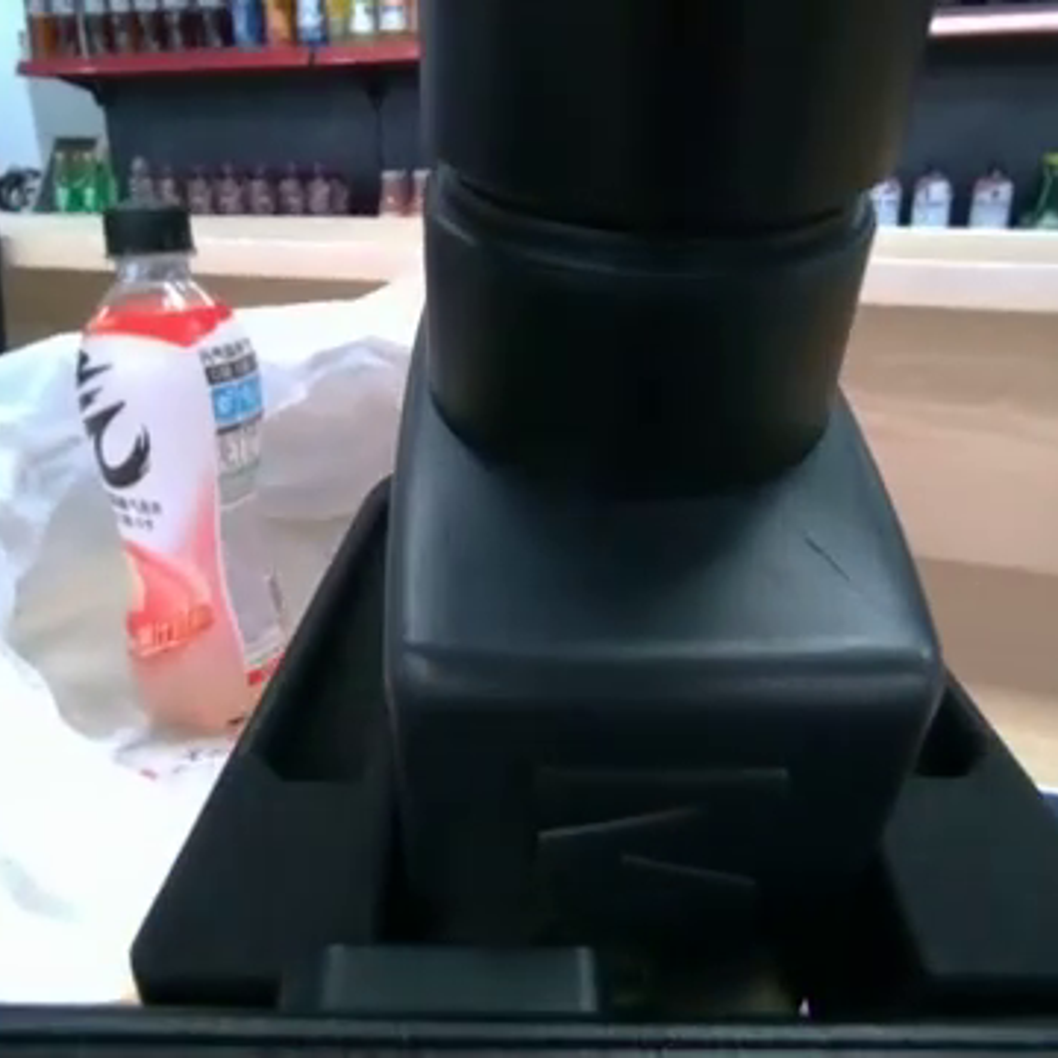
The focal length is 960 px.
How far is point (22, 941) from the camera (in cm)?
26.9
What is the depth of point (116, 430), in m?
0.341
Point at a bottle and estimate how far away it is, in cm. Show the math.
Pixel: (171, 398)
Opposite edges: (104, 483), (260, 454)
Span in the image = √((260 − 104)² + (483 − 454)²) = 159 px
Real span ≈ 5.7 cm
Distance from the camera = focal length × real span ÷ span in the image = 960 × 5.7 ÷ 159 = 34.4 cm
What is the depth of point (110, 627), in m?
0.405
